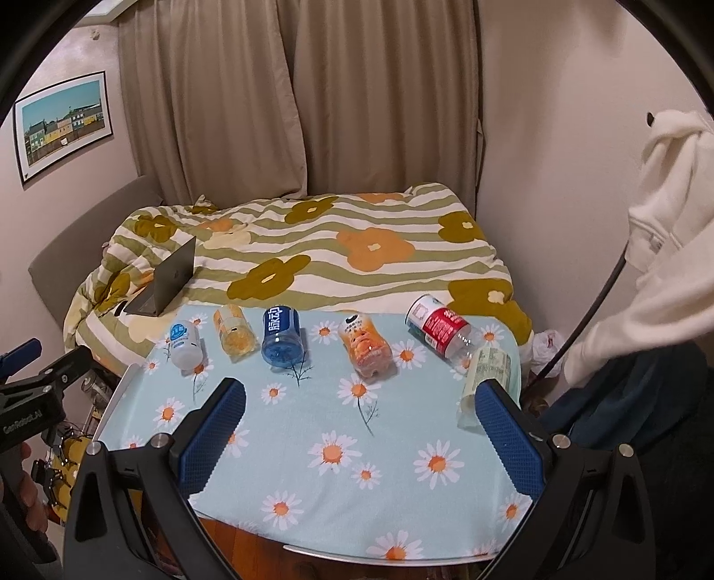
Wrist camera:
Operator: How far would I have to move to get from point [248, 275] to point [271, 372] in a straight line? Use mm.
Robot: Somewhere around 647 mm.
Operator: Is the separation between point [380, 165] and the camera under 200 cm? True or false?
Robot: true
